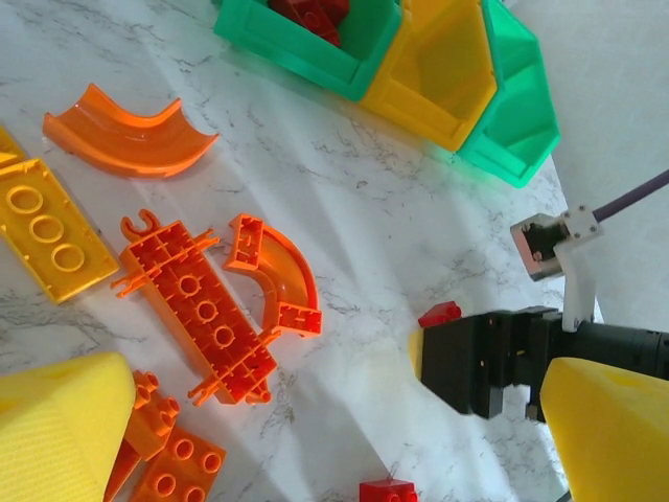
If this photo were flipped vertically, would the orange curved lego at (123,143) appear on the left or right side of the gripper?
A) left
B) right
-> A) left
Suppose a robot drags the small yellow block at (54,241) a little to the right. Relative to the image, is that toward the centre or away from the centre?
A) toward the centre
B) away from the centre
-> A) toward the centre
